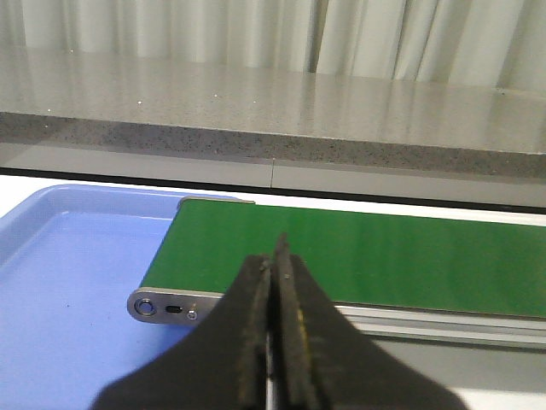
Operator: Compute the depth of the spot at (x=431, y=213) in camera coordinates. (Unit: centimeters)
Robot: about 62.0 cm
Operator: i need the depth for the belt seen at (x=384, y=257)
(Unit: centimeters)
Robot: about 36.5 cm
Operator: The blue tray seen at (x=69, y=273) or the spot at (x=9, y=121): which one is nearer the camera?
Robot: the blue tray seen at (x=69, y=273)
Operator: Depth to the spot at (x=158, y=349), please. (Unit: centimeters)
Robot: about 33.3 cm
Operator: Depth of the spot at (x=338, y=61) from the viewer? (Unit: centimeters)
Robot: about 113.6 cm
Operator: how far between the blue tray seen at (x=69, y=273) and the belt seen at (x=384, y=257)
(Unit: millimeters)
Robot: about 302 mm
